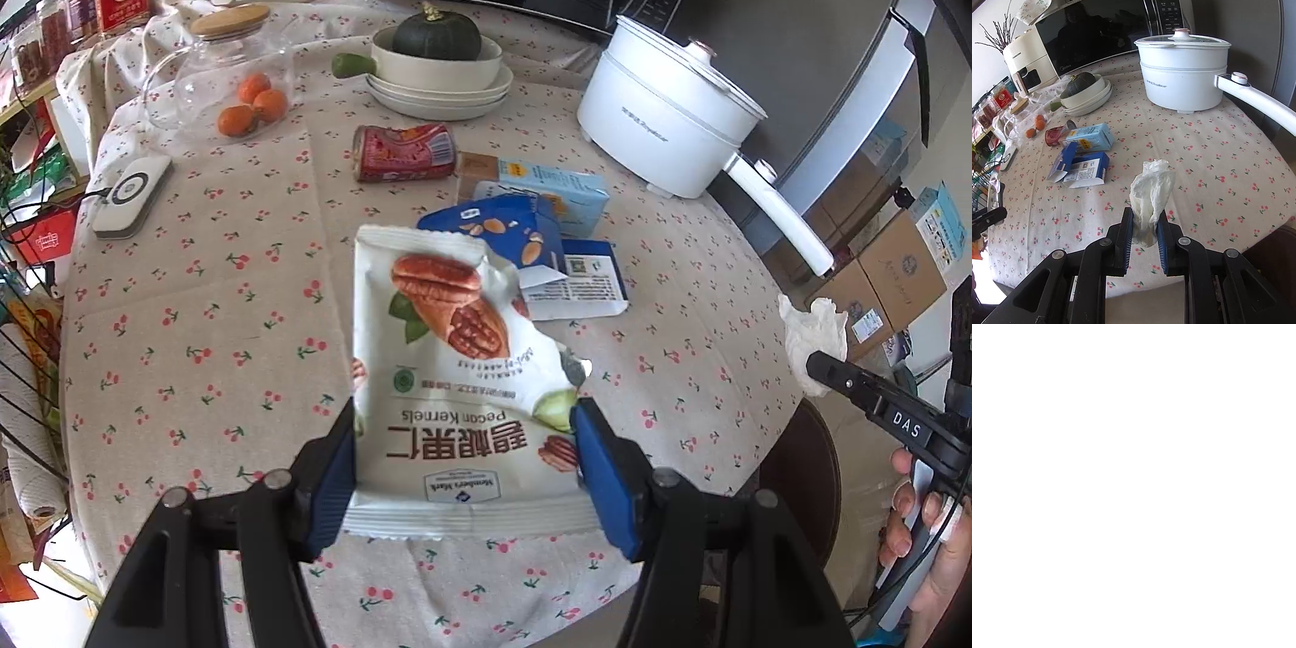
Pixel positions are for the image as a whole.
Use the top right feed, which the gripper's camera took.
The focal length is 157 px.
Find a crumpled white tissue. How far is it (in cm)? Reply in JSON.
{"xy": [1153, 186], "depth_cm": 10.7}
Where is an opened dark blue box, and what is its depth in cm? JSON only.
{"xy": [1078, 167], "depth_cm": 27.9}
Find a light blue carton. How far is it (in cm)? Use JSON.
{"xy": [1090, 138], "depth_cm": 28.7}
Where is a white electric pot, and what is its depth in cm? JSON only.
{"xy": [1181, 76], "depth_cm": 27.4}
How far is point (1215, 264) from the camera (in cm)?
6.2
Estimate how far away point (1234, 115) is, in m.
0.330
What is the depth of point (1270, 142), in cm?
26.5
